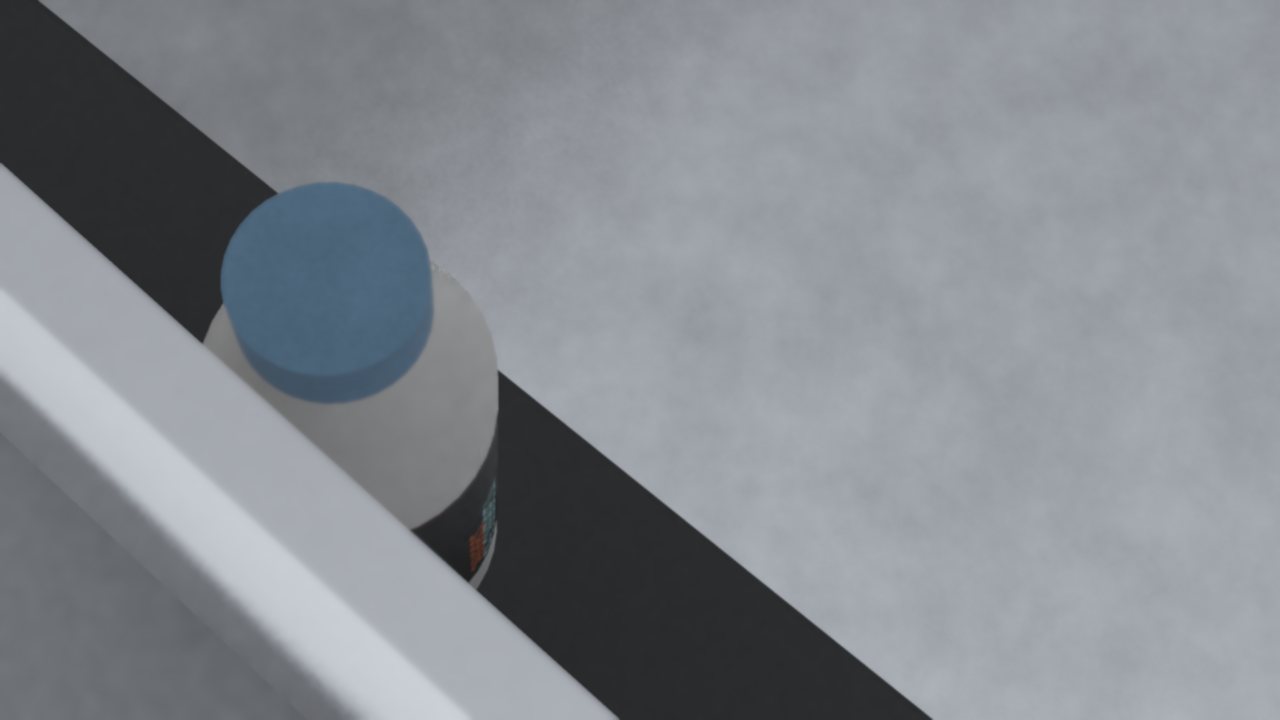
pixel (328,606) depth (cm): 18.8
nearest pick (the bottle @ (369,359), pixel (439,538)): bottle @ (369,359)
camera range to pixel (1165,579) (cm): 119.1
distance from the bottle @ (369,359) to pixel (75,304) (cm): 8.2
